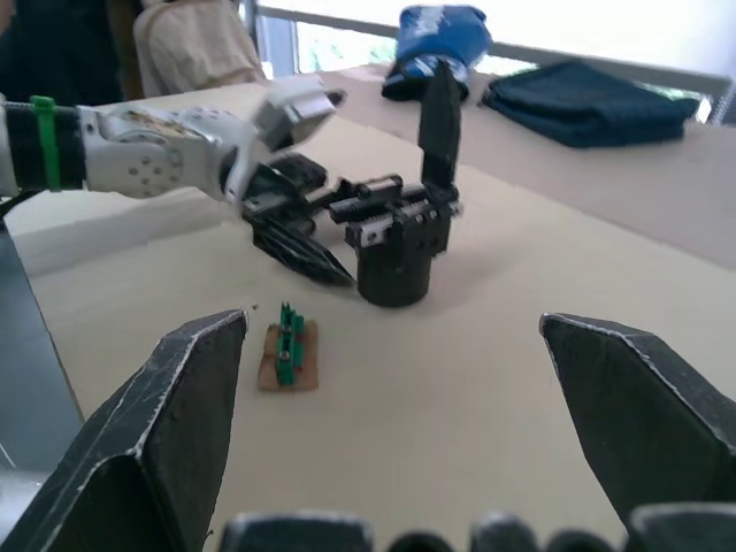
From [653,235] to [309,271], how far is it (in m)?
0.283

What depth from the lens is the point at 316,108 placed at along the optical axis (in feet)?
0.992

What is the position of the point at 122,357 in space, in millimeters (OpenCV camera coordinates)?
(-136, 46, 244)

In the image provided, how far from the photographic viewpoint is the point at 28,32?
0.883 meters

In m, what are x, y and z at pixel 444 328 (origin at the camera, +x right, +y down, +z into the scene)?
(0.043, 0.033, 0.271)

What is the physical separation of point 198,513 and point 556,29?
106.0cm

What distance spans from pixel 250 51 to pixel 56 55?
387 mm

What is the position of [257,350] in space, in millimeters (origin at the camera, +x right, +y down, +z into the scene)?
(-63, 43, 250)

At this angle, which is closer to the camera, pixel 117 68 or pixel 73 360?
pixel 73 360

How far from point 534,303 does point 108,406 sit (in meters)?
0.271

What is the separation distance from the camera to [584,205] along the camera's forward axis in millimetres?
414

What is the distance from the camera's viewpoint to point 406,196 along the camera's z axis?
0.263m

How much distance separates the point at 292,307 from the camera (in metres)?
0.281

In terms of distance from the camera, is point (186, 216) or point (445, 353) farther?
point (186, 216)

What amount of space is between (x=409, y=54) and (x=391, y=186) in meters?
0.571

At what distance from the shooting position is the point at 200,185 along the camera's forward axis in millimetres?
347

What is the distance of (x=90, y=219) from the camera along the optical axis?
37.2cm

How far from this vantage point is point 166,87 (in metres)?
0.931

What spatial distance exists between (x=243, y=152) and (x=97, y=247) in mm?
135

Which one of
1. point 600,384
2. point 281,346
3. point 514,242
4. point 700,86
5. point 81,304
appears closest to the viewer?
point 600,384

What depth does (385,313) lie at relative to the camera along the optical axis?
0.920 feet

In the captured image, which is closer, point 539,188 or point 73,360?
point 73,360

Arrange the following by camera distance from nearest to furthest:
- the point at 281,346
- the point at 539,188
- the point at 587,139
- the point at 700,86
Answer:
the point at 281,346
the point at 539,188
the point at 587,139
the point at 700,86
